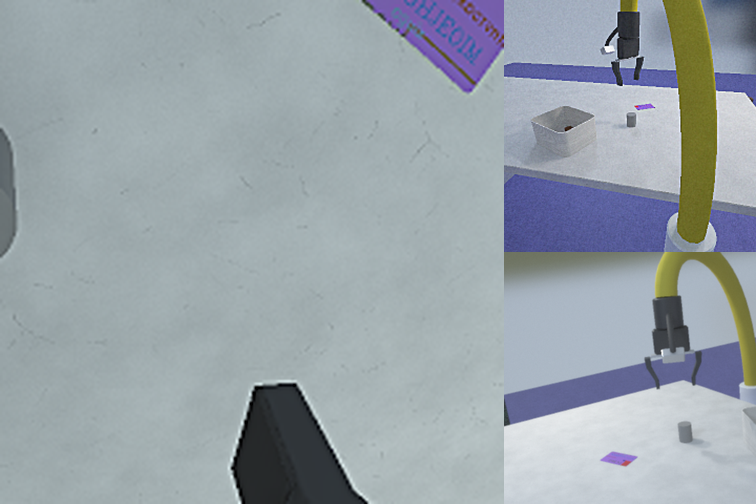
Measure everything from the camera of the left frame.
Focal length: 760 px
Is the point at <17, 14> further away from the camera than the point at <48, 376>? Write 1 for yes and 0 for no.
0
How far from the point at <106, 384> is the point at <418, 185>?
Around 16.0 cm.
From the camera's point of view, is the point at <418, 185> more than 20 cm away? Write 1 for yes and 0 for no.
1
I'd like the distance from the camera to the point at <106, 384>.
Around 33.0 cm.
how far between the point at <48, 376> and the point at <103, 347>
Around 2.8 cm.
